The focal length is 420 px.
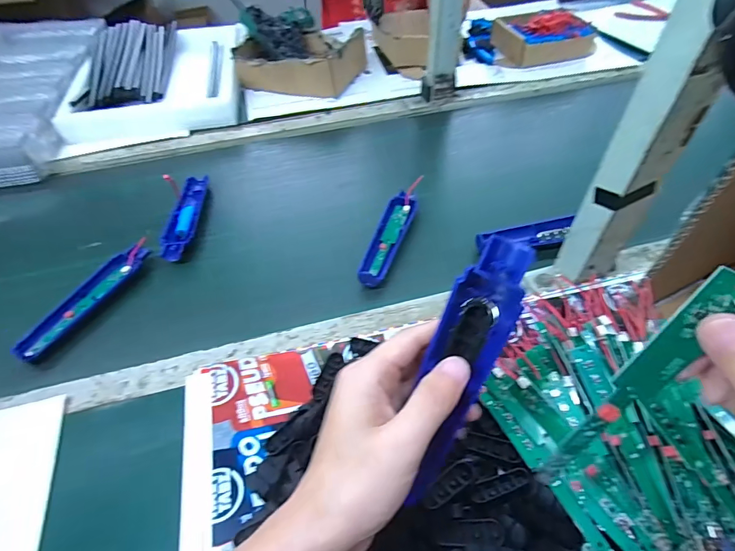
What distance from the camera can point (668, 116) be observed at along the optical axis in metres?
0.325

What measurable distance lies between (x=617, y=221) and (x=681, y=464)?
0.220 metres

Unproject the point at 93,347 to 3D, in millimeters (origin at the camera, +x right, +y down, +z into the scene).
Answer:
(-330, 86, 505)

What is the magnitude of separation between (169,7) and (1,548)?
232.9 cm

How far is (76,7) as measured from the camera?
1.687 meters

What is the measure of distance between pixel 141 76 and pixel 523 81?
2.405ft

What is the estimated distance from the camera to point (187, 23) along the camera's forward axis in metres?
1.977

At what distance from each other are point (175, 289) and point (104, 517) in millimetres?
289

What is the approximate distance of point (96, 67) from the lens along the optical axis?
79.7 centimetres

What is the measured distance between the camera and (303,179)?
70.8 cm

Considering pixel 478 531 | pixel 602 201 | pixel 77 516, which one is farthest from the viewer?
pixel 602 201

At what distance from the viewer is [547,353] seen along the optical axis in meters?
0.375

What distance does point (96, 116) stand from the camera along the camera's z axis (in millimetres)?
720

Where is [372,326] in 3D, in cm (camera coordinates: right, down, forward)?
(0.5, 5.5, 45.6)

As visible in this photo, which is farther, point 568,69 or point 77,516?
point 568,69

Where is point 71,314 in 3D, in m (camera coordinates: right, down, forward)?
(-0.334, 0.045, 0.475)

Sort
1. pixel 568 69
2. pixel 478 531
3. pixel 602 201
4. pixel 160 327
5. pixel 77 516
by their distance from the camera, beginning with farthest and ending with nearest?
pixel 568 69 > pixel 160 327 > pixel 602 201 > pixel 77 516 > pixel 478 531

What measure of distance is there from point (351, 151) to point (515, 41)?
0.419 meters

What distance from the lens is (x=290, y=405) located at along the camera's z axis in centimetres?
39.0

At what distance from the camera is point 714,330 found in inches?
6.67

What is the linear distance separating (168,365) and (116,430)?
0.073 m

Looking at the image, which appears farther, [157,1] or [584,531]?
[157,1]

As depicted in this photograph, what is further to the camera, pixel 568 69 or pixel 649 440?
pixel 568 69
